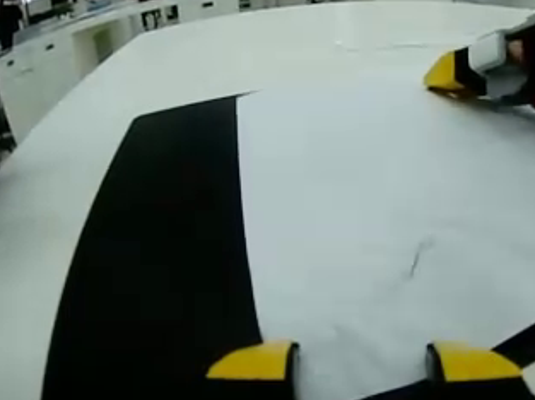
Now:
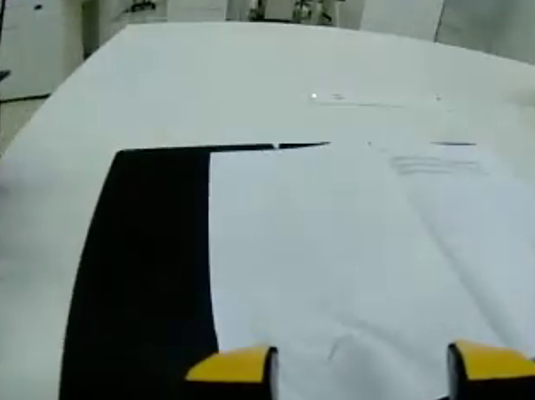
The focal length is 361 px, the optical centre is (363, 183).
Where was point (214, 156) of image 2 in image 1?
[241, 101]
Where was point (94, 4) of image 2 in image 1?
[106, 35]
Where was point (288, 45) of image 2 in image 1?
[305, 19]
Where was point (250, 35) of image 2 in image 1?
[266, 17]
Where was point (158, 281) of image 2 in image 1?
[173, 223]
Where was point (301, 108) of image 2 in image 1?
[328, 57]
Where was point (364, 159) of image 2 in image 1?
[405, 83]
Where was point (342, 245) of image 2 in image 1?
[397, 156]
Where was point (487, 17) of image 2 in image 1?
out of view
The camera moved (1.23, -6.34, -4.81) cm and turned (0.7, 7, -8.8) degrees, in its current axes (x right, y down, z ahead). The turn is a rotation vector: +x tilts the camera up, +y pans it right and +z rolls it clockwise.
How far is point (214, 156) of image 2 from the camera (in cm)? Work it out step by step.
Same point in image 1: (241, 101)
Lens distortion: too large to triangulate
Depth by eye ≈ 35.9 cm
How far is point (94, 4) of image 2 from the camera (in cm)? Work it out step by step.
Same point in image 1: (106, 35)
Lens distortion: too large to triangulate
Depth by eye ≈ 207.8 cm
